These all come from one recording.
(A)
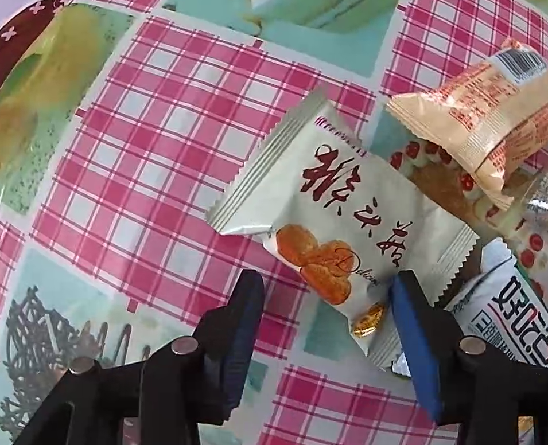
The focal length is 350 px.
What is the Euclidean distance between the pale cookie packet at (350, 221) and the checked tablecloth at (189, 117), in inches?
Approximately 3.2 inches

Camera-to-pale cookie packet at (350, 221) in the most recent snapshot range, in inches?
Approximately 4.6 inches

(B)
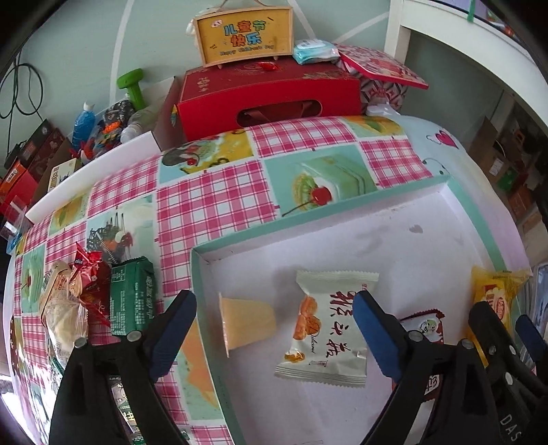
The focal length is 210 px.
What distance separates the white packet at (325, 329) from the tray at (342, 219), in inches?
Approximately 4.0 inches

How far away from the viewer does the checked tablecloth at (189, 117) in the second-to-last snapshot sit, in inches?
Approximately 5.7 inches

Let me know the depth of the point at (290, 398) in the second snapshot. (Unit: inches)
Approximately 5.0 inches

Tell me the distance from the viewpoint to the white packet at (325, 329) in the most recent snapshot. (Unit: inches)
Approximately 5.3 inches

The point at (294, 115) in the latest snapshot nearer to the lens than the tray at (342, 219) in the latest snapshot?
No

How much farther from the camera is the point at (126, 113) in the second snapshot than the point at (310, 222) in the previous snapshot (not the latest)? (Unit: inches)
9.8 inches

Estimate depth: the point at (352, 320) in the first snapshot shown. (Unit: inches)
Approximately 4.6 inches

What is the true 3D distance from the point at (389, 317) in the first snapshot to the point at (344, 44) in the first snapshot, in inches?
Approximately 5.1 inches

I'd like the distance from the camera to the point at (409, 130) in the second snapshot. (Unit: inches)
Approximately 10.3 inches

